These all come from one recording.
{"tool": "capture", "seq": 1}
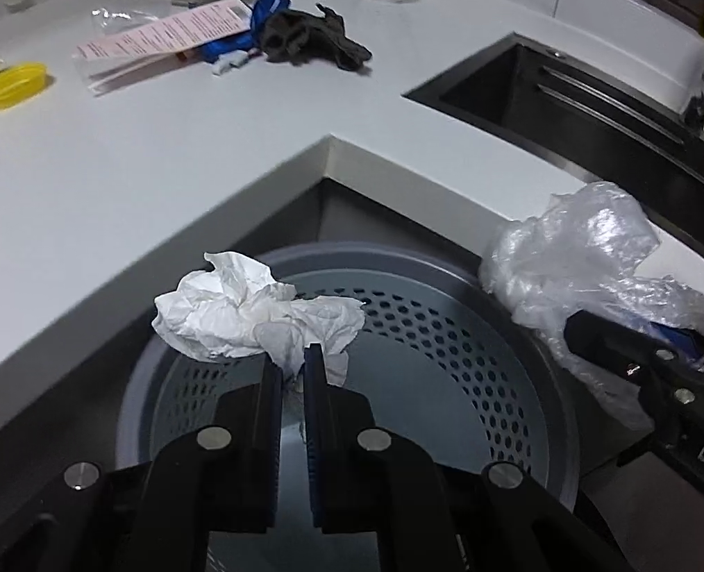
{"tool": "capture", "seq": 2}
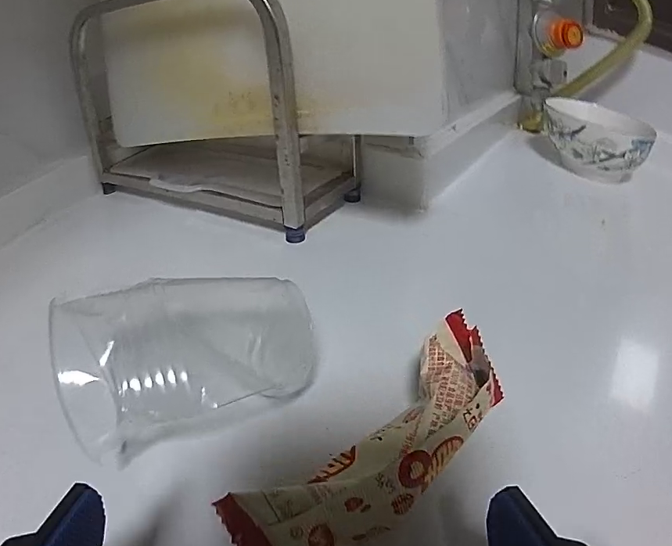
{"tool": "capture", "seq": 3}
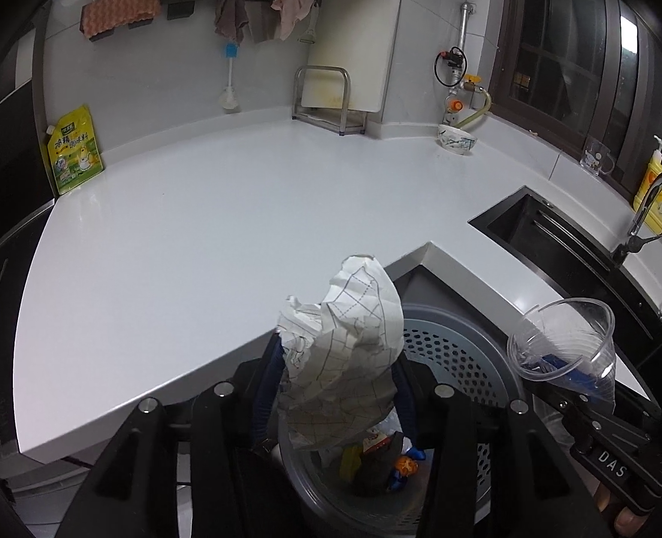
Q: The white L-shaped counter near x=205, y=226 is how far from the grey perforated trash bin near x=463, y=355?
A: roughly 35.0 centimetres
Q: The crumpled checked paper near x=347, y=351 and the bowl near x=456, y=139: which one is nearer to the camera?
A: the crumpled checked paper
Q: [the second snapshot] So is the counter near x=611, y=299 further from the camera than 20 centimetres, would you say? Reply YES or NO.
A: YES
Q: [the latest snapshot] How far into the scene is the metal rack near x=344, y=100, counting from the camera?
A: roughly 50.7 centimetres
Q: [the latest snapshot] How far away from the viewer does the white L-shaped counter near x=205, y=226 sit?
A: roughly 26.6 centimetres
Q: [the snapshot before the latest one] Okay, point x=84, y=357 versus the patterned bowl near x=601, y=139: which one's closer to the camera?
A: point x=84, y=357
